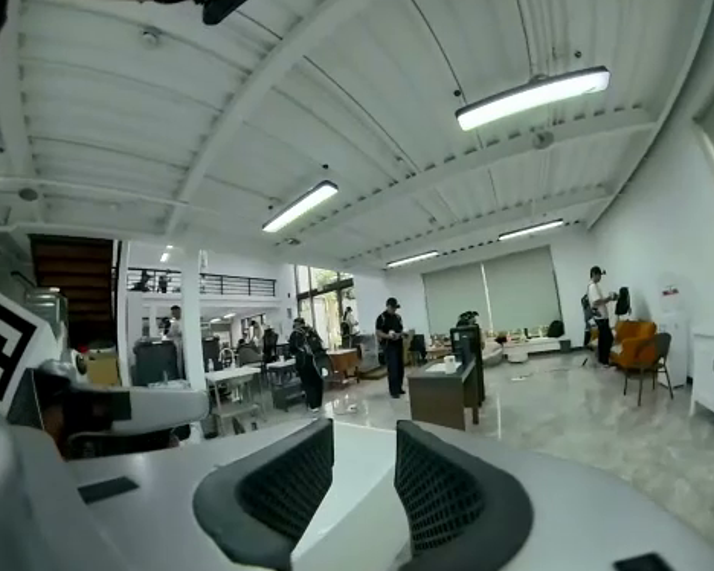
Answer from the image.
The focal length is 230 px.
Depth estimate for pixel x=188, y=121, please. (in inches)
Approx. 56.2 inches
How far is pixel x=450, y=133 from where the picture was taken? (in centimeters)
Approx. 192.4 centimeters
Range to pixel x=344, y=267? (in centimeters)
Approx. 494.4 centimeters
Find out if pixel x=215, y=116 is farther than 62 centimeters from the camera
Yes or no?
Yes
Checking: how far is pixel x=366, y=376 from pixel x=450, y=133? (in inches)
Approx. 183.6 inches
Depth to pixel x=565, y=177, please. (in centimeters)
Approx. 241.1 centimeters
